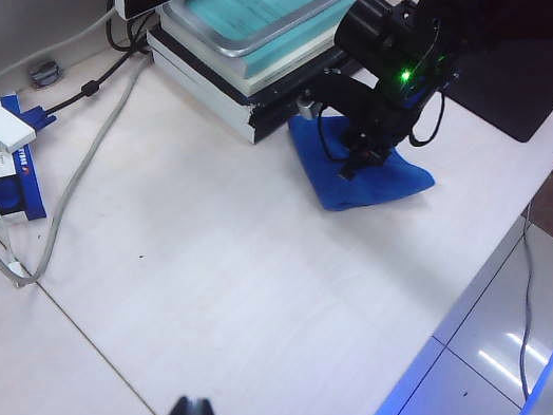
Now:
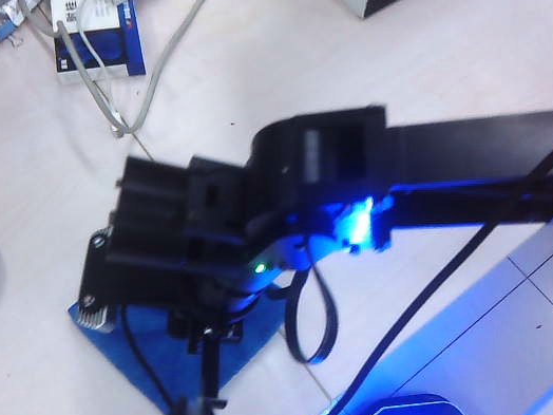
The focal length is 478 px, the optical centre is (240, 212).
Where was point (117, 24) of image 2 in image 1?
[13, 171]
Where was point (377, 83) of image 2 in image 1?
[274, 202]
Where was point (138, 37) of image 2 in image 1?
[36, 182]
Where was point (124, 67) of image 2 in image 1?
[22, 213]
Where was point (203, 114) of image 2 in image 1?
[109, 251]
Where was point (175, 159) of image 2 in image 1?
[82, 306]
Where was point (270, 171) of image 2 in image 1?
moved
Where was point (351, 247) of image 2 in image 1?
moved
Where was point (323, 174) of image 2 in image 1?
moved
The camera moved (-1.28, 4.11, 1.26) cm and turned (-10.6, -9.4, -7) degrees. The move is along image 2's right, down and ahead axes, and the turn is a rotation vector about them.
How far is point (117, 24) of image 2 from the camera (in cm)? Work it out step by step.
Same point in image 1: (13, 171)
Lens distortion: small
Without the rotation = (13, 171) rotated by (10.6, 9.4, 7) degrees = (108, 62)
Parallax in y = 62 - 24 = 38 px
Pixels from centre = 62 - 212 = -150 px
Depth = (focal length × move down - pixels from centre × move ahead) / parallax = (478 × 4.11 - (-150) × 1.26) / 38 = (1964.58 - (-189)) / 38 = 2153.58 / 38 = 56.7 cm
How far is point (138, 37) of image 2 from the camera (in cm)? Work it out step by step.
Same point in image 1: (36, 182)
Lens distortion: small
Without the rotation = (36, 182) rotated by (10.6, 9.4, 7) degrees = (129, 75)
Parallax in y = 75 - 37 = 38 px
Pixels from centre = 75 - 212 = -137 px
Depth = (focal length × move down - pixels from centre × move ahead) / parallax = (478 × 4.11 - (-137) × 1.26) / 38 = (1964.58 - (-172.62)) / 38 = 2137.2 / 38 = 56.2 cm
